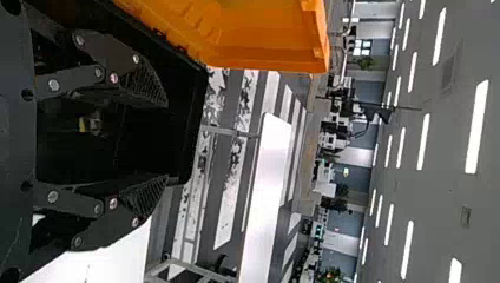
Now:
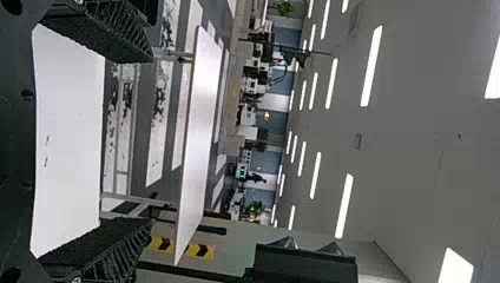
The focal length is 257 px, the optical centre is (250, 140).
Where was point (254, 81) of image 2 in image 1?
[332, 137]
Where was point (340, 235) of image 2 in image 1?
out of view
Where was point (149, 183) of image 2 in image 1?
[217, 245]
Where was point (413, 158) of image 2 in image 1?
out of view
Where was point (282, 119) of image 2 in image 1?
[364, 175]
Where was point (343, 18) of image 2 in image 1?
[434, 70]
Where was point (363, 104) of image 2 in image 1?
[469, 170]
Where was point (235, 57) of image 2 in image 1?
[312, 114]
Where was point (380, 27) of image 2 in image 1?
[485, 82]
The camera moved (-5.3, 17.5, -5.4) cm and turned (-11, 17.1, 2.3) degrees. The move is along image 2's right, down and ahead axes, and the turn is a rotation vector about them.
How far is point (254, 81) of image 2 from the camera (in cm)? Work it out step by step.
In image 1: (332, 137)
Lens distortion: small
Without the rotation = (332, 137) rotated by (11, -17.1, -2.3) degrees = (252, 86)
Disparity in y = 86 - 81 = 5 px, too small to triangulate
Estimated depth ≈ 938.9 cm
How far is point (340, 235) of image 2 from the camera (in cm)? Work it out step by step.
In image 1: out of view, so can't triangulate
Estimated depth ≈ 437.5 cm
